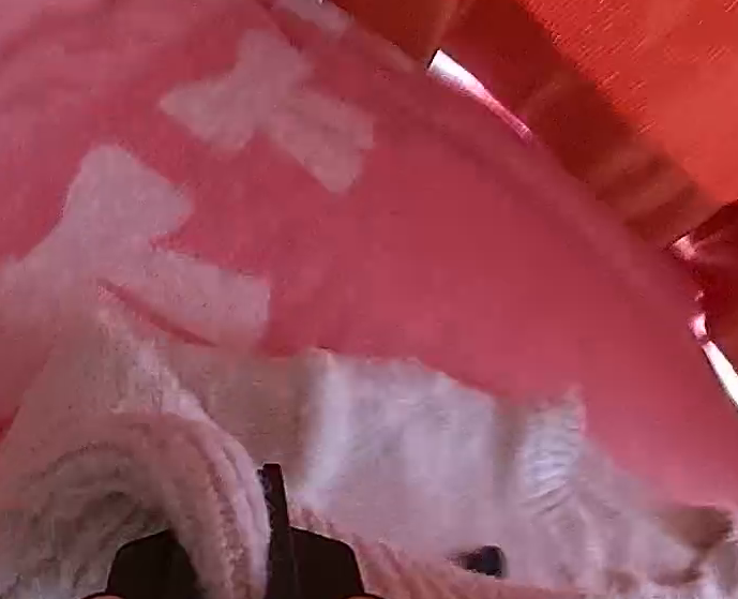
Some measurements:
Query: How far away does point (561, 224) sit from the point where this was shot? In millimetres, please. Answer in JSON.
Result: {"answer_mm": 374}
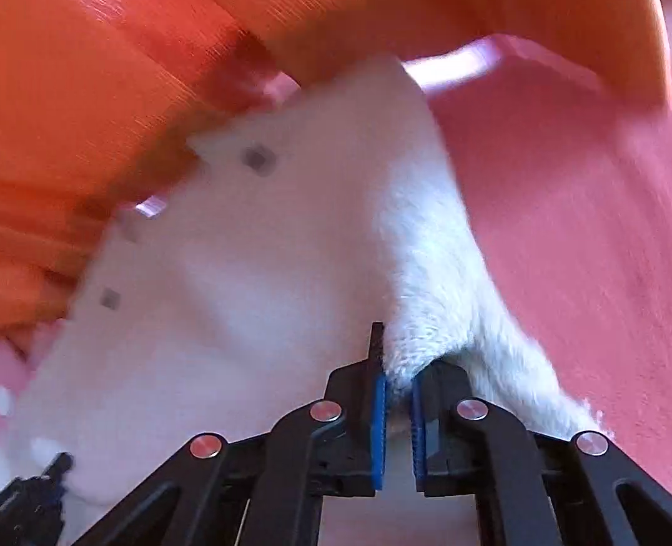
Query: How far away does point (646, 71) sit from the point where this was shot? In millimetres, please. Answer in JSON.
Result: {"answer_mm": 109}
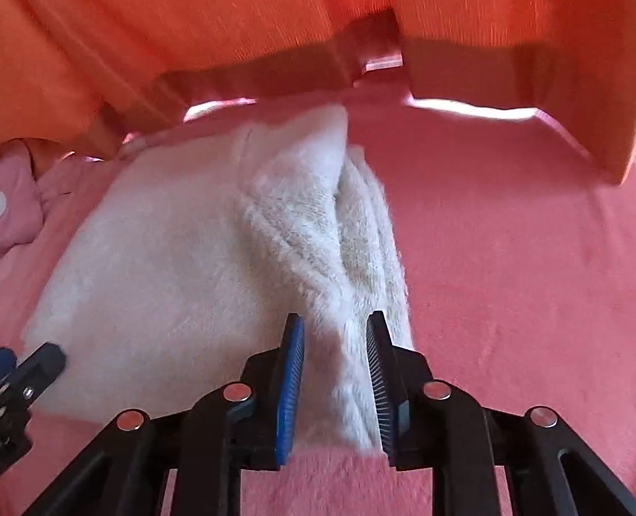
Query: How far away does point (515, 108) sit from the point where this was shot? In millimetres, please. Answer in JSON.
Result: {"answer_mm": 265}
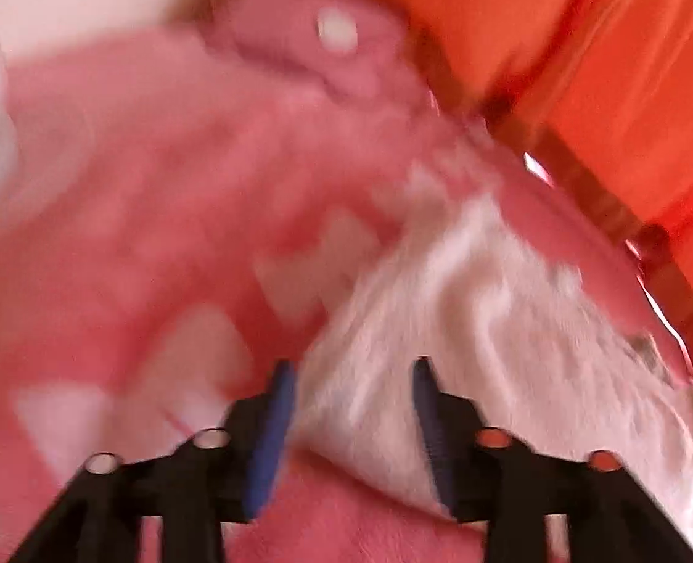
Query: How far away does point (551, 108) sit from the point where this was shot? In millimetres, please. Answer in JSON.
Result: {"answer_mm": 385}
